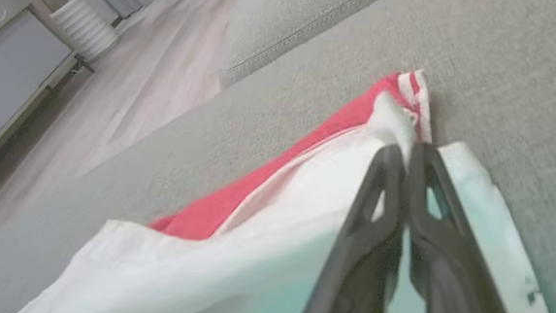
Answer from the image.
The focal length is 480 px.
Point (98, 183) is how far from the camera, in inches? 17.1
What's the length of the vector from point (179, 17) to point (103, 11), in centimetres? 139.0
